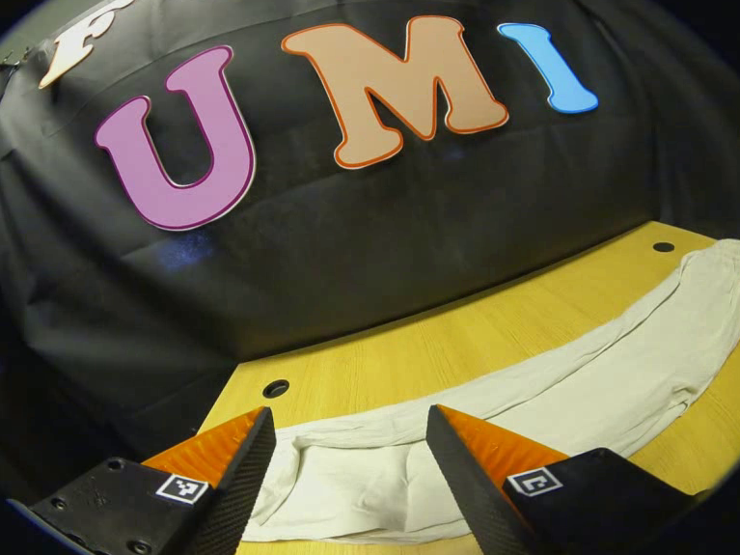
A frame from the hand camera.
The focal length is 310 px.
The nearer to the camera, of point (x=386, y=463) and point (x=355, y=249), is point (x=386, y=463).
A straight line from point (x=236, y=177) to point (x=386, y=463) would be 0.486 m long.
From the camera's viewpoint, the farther of point (x=100, y=264) and point (x=539, y=427) is point (x=100, y=264).
